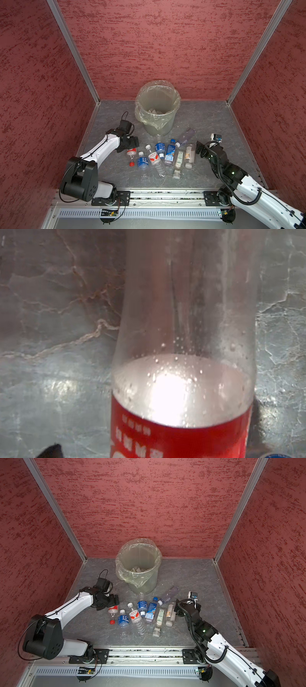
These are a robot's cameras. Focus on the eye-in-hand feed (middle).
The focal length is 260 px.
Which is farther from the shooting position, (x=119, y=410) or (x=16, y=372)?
(x=16, y=372)

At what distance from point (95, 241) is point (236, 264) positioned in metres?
0.074

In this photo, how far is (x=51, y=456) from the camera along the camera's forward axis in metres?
0.096

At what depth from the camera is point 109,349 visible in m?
0.148

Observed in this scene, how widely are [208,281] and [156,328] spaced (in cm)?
3.7

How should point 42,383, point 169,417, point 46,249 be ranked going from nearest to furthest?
1. point 169,417
2. point 46,249
3. point 42,383

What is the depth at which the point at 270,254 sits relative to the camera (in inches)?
5.27

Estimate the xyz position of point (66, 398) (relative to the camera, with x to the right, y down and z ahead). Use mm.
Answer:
(-46, 27, 156)

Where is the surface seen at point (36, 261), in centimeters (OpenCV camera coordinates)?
(-5.5, -3.8, 13.2)

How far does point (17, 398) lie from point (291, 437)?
0.169 metres

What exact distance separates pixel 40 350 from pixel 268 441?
14.9 centimetres

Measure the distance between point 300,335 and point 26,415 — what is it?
0.162 metres

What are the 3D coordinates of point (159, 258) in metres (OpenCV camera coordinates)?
(0.004, -0.042, 0.133)

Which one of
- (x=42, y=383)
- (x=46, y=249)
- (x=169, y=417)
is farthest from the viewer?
(x=42, y=383)

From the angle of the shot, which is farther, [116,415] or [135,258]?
[135,258]

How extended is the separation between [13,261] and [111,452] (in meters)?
0.094

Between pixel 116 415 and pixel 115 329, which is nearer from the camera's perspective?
pixel 116 415

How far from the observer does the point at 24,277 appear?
5.28 inches

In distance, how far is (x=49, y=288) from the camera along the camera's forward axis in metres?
0.136

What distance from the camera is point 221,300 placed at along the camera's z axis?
0.464 feet

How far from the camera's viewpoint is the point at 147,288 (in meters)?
0.138

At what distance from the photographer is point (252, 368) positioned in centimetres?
15.5

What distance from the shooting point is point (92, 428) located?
0.534 feet
